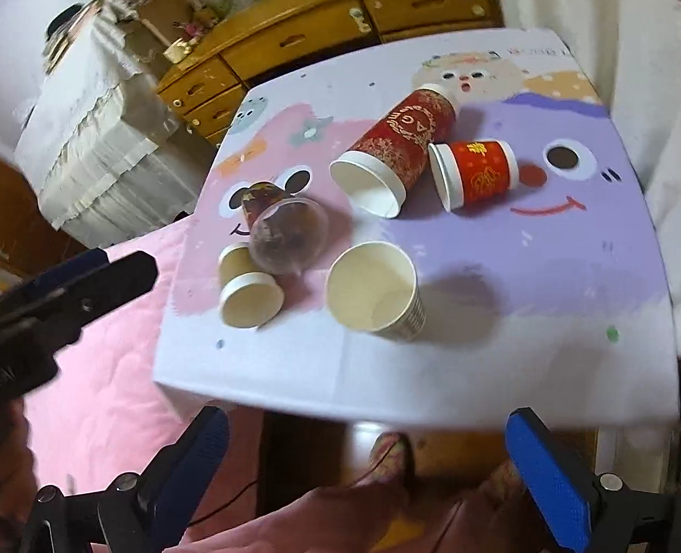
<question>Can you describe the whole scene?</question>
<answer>Several disposable cups, some lying on their sides, sit on a table covered with a cloth printed with pink and purple cartoon faces. Dark gripper parts with blue pads reach in from the bottom edge, and a wooden chest of drawers stands behind the table. Pink fabric is visible to the left, and a person's legs and feet can be seen below the table.</answer>
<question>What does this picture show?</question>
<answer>It shows a group of paper and plastic cups on a table with a cartoon-patterned cloth, seen from above a gripper with blue pads.</answer>
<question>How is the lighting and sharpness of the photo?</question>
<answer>The table is brightly lit, but the image is a little soft overall.</answer>
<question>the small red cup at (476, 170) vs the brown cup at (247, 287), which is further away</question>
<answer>brown cup</answer>
